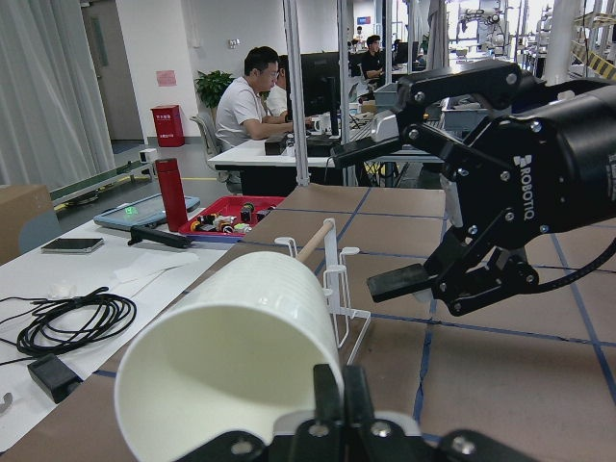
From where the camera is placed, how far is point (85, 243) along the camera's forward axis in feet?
4.315

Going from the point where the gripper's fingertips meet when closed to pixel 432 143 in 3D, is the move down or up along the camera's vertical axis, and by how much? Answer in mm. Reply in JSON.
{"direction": "up", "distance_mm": 106}

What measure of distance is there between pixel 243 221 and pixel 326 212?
0.278 metres

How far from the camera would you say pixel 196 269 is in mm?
1141

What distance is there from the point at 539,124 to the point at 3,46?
428.0 cm

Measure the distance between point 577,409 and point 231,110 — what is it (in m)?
2.445

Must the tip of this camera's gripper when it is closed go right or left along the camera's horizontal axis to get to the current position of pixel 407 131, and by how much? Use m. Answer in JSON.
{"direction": "right", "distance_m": 0.039}

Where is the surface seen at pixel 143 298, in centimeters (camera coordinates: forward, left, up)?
(101.9, 38.0, -15.1)

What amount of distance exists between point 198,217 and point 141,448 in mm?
1264

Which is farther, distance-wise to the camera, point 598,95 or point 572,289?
point 572,289

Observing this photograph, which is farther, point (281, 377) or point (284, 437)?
point (281, 377)

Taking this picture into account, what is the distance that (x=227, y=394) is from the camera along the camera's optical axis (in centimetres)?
19.3

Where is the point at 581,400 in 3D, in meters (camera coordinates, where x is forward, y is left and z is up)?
(0.568, -0.347, -0.215)

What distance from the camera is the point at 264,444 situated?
0.353ft

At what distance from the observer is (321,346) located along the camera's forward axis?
0.144 meters

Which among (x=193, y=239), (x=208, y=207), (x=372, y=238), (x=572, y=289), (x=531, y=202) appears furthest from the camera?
(x=208, y=207)

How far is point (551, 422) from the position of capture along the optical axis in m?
0.541

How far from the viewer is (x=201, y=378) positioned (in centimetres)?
19.0

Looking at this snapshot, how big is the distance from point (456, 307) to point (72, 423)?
542 millimetres

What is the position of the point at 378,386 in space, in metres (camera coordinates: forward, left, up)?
(0.613, -0.094, -0.211)

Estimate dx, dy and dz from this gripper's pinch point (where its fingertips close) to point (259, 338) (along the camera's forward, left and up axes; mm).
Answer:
(51, 37, 7)

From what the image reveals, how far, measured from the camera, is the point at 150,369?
168 mm

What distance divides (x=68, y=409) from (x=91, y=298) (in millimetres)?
440

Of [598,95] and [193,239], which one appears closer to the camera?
[598,95]

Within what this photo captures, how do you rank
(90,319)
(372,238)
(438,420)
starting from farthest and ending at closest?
(372,238), (90,319), (438,420)

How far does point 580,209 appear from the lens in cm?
24.0

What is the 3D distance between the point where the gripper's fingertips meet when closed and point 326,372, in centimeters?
1.6
